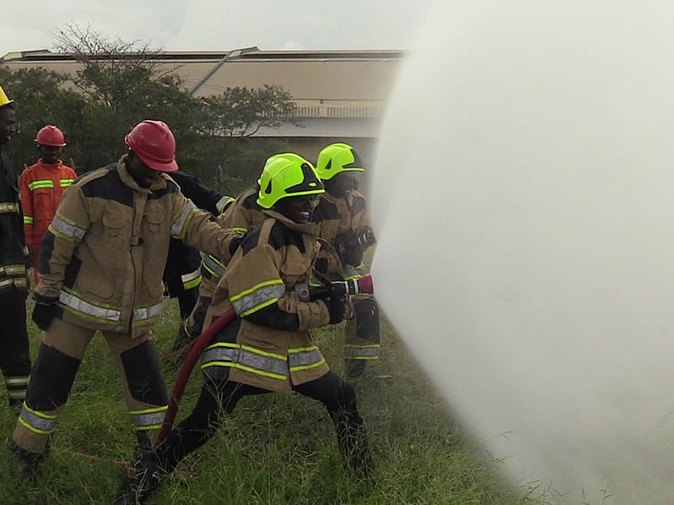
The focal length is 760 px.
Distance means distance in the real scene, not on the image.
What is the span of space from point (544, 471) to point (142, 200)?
2.39 m

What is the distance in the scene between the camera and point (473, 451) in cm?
392

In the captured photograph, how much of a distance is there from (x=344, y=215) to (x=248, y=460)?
2.07m

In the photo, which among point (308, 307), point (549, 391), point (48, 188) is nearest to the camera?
point (308, 307)

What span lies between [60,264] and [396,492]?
181cm

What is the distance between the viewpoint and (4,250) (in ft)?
14.1

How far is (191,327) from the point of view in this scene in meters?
4.94

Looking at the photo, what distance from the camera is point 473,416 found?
4216 millimetres

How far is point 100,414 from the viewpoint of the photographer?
4.28 meters

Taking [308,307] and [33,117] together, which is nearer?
[308,307]

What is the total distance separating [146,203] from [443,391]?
2099 millimetres

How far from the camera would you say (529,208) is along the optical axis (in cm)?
416

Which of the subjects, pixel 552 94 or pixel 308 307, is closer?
pixel 308 307

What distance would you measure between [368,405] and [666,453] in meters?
1.67

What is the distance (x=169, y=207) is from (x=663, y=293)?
8.40 feet

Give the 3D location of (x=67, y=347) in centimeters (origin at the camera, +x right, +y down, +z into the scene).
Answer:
(-126, 45, 354)

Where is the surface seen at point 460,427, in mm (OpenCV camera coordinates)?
(684, 972, 4265)

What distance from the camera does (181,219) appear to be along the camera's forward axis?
145 inches

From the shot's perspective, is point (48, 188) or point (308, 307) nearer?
point (308, 307)

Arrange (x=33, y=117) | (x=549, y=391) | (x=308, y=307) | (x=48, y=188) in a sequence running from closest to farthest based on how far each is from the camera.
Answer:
(x=308, y=307) < (x=549, y=391) < (x=48, y=188) < (x=33, y=117)

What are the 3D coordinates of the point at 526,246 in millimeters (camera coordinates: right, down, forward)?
(1011, -31, 4115)

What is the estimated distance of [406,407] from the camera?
465cm

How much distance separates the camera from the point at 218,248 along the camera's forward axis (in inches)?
145
